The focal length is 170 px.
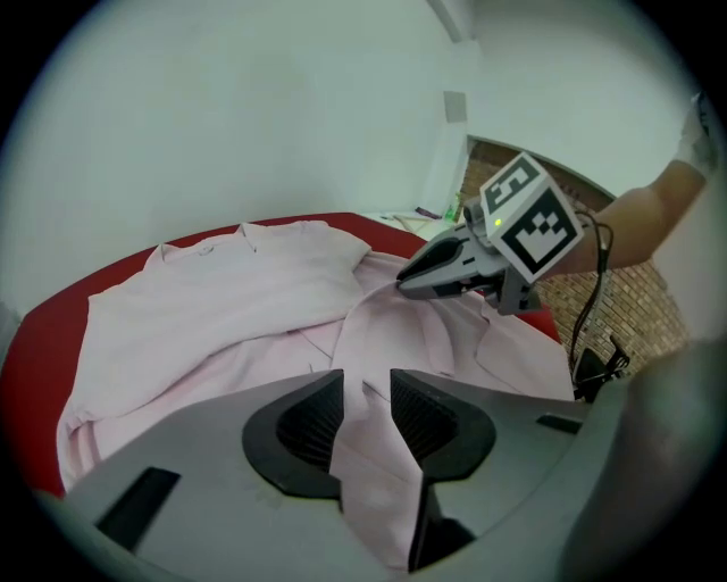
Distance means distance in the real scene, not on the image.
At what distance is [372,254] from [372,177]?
577mm

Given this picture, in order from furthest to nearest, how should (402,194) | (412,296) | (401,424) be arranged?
(402,194) → (412,296) → (401,424)

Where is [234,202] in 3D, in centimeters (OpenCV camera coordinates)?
(-36.3, -23.1, 36.7)

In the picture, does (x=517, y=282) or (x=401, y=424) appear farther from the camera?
(x=517, y=282)

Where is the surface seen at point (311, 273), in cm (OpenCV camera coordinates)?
(-8.0, -2.1, 23.5)

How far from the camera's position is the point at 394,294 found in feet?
0.722

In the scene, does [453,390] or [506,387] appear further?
[506,387]

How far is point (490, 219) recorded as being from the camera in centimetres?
11.1

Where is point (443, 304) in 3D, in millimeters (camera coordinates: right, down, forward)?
(108, 23, 236)

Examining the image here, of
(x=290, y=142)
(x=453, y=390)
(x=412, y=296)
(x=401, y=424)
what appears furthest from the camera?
(x=290, y=142)

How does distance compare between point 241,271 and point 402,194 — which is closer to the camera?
point 241,271

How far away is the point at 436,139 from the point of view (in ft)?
2.908

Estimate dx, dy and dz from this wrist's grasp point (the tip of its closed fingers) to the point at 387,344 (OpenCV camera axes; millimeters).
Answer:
(11, 4, 58)

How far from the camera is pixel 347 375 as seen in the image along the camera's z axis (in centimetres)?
13.8

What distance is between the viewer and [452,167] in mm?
975

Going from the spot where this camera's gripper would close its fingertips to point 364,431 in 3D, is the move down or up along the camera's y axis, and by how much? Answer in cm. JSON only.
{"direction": "down", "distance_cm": 5.0}

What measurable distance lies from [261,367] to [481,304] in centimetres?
29.8

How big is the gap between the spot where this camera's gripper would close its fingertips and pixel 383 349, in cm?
5.4

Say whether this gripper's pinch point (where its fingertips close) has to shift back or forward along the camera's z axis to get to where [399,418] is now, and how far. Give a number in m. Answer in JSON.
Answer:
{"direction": "back", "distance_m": 0.025}

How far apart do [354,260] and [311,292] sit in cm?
10.5

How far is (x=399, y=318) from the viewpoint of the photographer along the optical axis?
19.9cm

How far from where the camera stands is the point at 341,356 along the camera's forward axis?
0.144 m

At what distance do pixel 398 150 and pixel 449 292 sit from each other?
881mm

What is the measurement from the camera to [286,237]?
13.14 inches

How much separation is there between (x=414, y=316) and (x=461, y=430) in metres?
0.171

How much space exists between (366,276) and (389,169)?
745mm

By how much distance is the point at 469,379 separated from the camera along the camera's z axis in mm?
153
